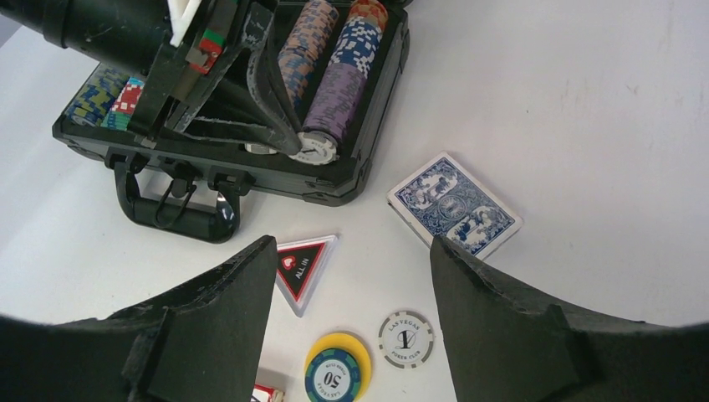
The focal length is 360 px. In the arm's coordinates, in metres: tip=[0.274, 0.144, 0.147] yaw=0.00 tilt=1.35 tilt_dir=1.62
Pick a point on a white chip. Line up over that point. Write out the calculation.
White chip: at (405, 331)
Where the gripper would land: (392, 304)
Offset right in the image: about 0.009 m
Offset up in the image: about -0.020 m
Image right, in the arm's axes = (cos(yaw), sin(yaw)) = (cos(0.00), sin(0.00)) = (1.000, 0.000)
Image up, in the arm's axes = (-sin(yaw), cos(yaw)) = (0.000, 1.000)
Move = offset right * image right + offset up * image up = 0.009 * (1.000, 0.000) + (-0.020) * (0.000, 1.000) = (0.009, -0.020) m
New position = tip + move = (0.274, 0.144) + (0.009, -0.020) = (0.283, 0.124) m
Distance to move = sqrt(0.009^2 + (-0.020)^2) = 0.022 m
Lined up already (within 0.02 m)? 0.022 >= 0.02, so no
